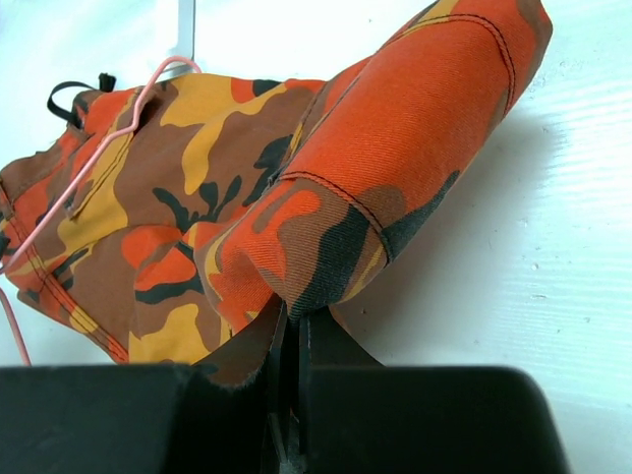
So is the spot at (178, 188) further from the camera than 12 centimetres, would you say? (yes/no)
Yes.

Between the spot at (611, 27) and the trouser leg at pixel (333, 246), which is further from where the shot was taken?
The spot at (611, 27).

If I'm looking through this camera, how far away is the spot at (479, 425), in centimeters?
3.1 centimetres.

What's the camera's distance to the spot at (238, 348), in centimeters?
8.6 centimetres.

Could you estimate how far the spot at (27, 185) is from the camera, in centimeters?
43.1 centimetres.

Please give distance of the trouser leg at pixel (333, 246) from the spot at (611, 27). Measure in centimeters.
17.1 centimetres.

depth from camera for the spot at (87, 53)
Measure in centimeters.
47.6 centimetres.

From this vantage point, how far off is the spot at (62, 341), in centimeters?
43.2 centimetres.

